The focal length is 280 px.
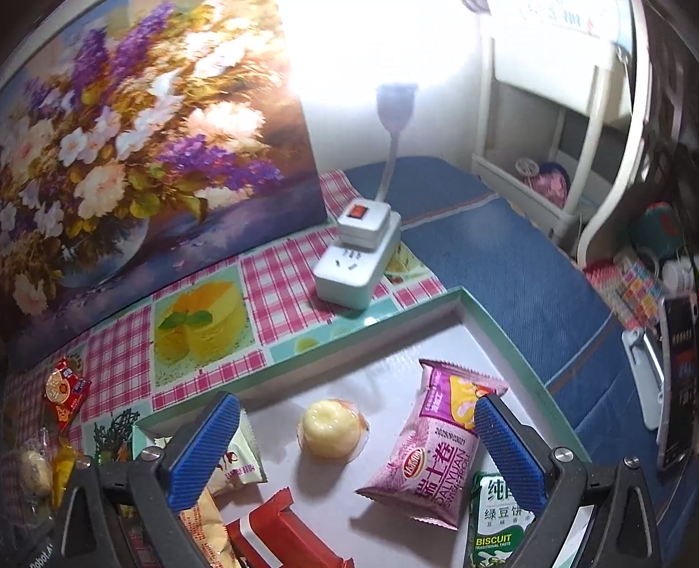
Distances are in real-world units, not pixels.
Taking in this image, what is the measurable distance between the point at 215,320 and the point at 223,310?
0.013m

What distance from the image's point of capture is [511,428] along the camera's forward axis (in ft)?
0.239

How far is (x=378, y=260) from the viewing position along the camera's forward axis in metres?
0.243

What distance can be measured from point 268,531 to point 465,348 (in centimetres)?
19.5

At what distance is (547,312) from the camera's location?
0.226 metres

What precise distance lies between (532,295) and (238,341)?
0.935ft

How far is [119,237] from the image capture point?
242mm

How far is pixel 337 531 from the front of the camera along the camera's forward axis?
0.419 feet

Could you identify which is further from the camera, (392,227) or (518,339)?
(392,227)

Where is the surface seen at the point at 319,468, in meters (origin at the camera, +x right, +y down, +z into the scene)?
(-0.021, 0.122, 0.159)

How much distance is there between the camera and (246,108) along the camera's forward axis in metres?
0.239

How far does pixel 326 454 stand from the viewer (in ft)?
0.511

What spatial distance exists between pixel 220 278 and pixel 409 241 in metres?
0.213

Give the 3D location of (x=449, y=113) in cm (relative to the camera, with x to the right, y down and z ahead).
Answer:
(17.5, -31.2, 42.1)

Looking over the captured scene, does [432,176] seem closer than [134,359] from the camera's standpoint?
No

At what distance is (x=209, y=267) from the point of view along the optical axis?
1.008 feet

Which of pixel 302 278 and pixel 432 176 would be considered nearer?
pixel 302 278

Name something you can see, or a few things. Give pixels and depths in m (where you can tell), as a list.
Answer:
- red switch (358, 212): 0.252 m
- red bar (285, 539): 0.107 m
- flower painting (133, 138)
- mint-rimmed box (349, 356): 0.206 m
- green biscuit pack (497, 525): 0.100 m
- blue cloth (511, 263): 0.271 m
